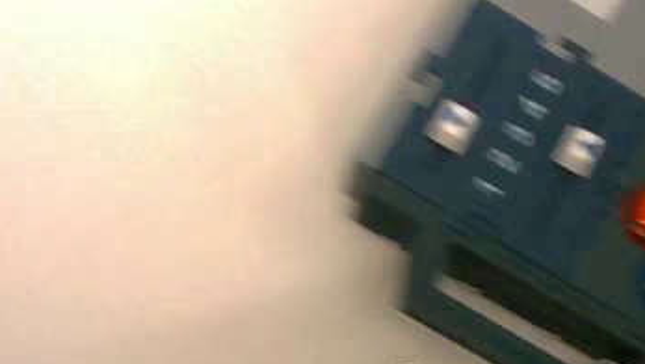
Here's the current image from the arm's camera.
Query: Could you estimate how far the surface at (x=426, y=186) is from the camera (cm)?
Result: Maybe 36.0 centimeters.
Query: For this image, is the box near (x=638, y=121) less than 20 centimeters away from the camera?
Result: No.
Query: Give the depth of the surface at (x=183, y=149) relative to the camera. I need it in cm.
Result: Somewhere near 44.7 centimeters.
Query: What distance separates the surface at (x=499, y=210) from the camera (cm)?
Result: 35.9 centimeters, roughly.
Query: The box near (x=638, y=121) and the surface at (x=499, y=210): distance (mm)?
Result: It comes to 83 millimeters.
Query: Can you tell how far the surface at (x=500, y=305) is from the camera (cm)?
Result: 40.7 centimeters, roughly.
